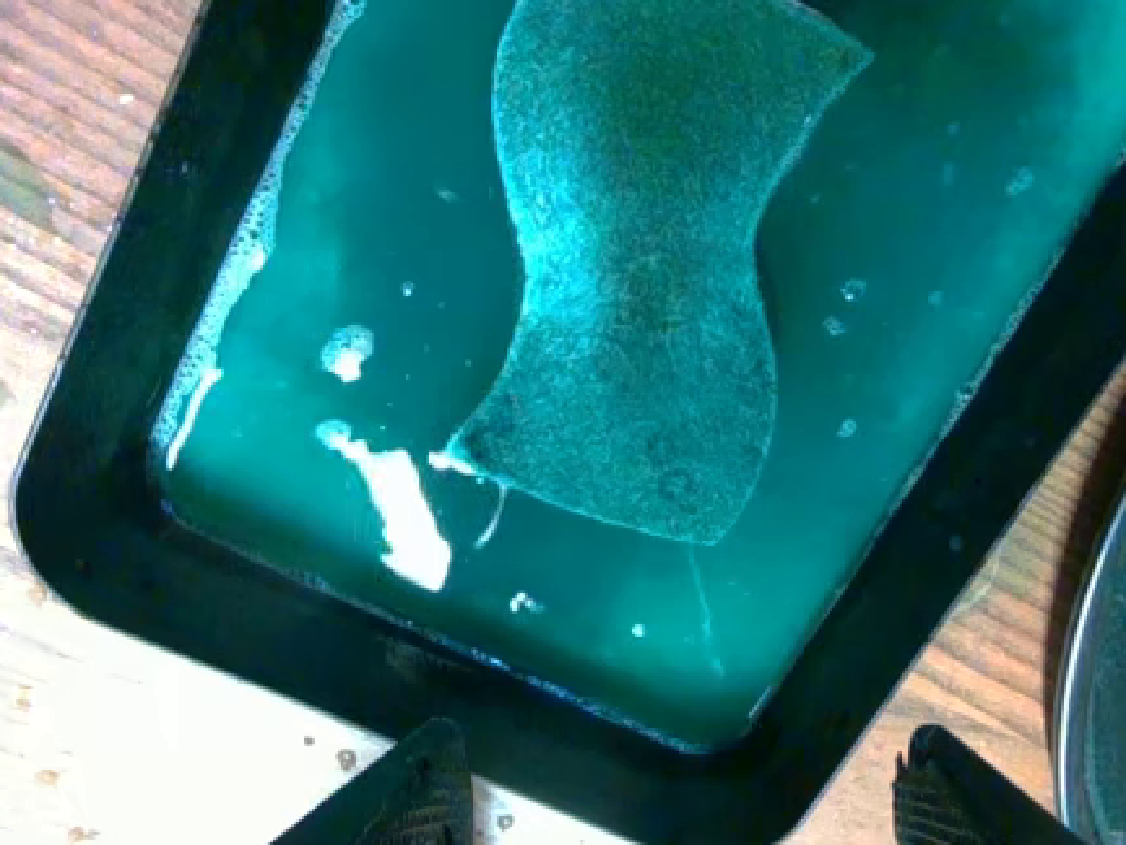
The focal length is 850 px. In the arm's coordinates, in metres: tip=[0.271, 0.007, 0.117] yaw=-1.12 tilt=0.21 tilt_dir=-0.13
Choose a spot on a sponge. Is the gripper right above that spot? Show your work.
Sponge: at (664, 94)
Going straight down, the gripper lands at: (624, 466)
Gap right in the image ≈ 0.009 m
Gap up in the image ≈ 0.088 m
Image right, in the arm's axes = (cos(yaw), sin(yaw)) = (cos(-1.12), sin(-1.12)) = (0.436, -0.900)
Image up, in the arm's axes = (-sin(yaw), cos(yaw)) = (0.900, 0.436)
Move = gap right × image right + gap up × image up = 0.009 × (0.436, -0.900) + 0.088 × (0.900, 0.436) = (0.083, 0.030) m
New position = tip + move = (0.271, 0.007) + (0.083, 0.030) = (0.354, 0.037) m
Distance to move = √(0.083² + 0.030²) = 0.088 m
Lined up (within 0.02 m)? 0.088 ≥ 0.02, so no
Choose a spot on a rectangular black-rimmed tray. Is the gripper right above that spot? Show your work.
Rectangular black-rimmed tray: at (698, 804)
Going straight down, the gripper lands at: (624, 466)
Gap right in the image ≈ 0.018 m
Gap up in the image ≈ -0.090 m
Image right, in the arm's axes = (cos(yaw), sin(yaw)) = (cos(-1.12), sin(-1.12)) = (0.436, -0.900)
Image up, in the arm's axes = (-sin(yaw), cos(yaw)) = (0.900, 0.436)
Move = gap right × image right + gap up × image up = 0.018 × (0.436, -0.900) + (-0.090) × (0.900, 0.436) = (-0.073, -0.055) m
New position = tip + move = (0.271, 0.007) + (-0.073, -0.055) = (0.198, -0.048) m
Distance to move = √((-0.073)² + (-0.055)²) = 0.091 m
Lined up (within 0.02 m)? 0.091 ≥ 0.02, so no
